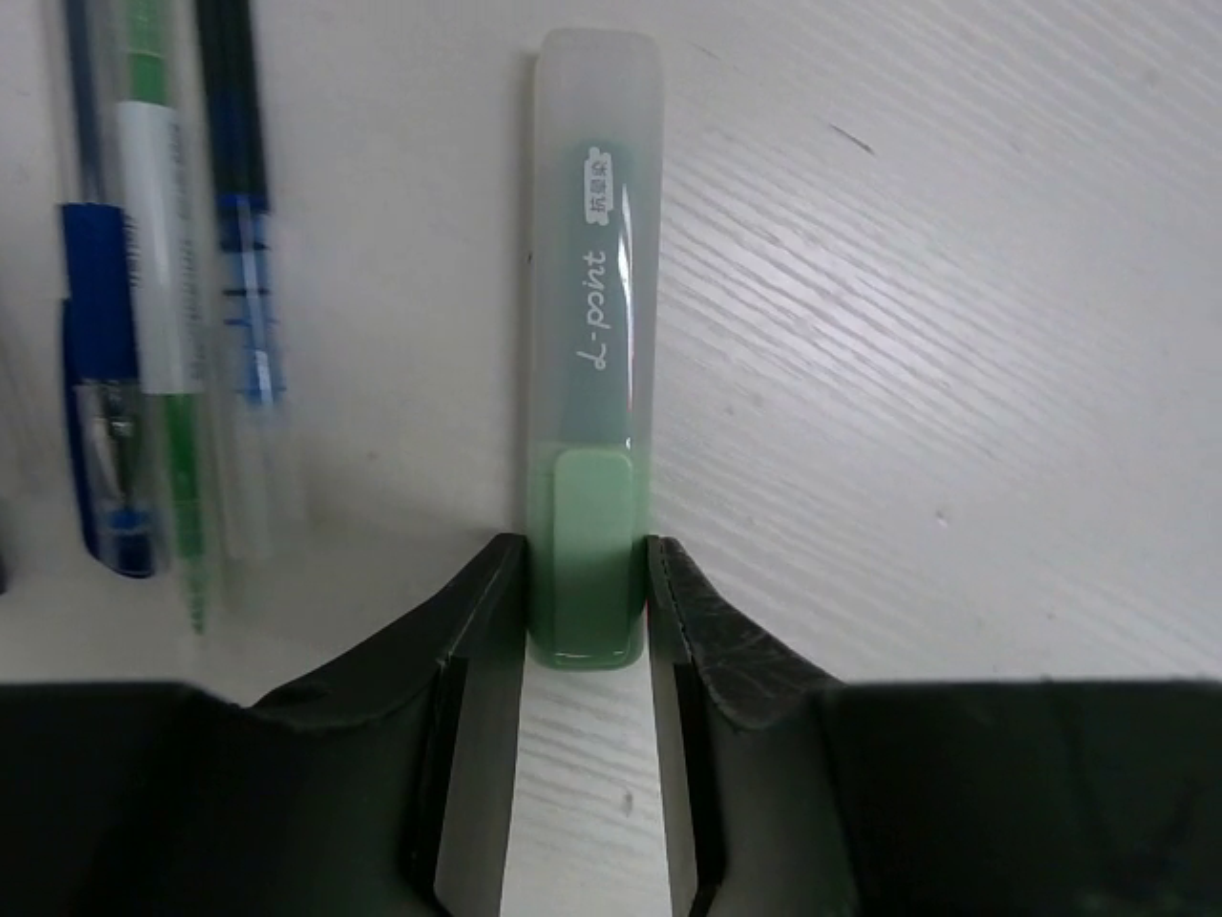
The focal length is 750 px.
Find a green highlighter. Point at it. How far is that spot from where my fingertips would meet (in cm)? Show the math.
Where the fingertips would meet: at (587, 550), depth ≈ 14.9 cm
Green highlighter: at (596, 77), depth ≈ 13.1 cm
Ahead = object depth - fingertip depth = 13.1 - 14.9 = -1.8 cm
Right of the fingertips ≈ 0.2 cm
Down from the fingertips ≈ -8.6 cm
Total distance = sqrt(ahead^2 + right^2 + down^2) = sqrt((-1.8)^2 + 0.2^2 + (-8.6)^2) = 8.8 cm
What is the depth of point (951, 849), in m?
0.03
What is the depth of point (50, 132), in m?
0.13
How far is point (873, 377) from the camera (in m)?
0.16
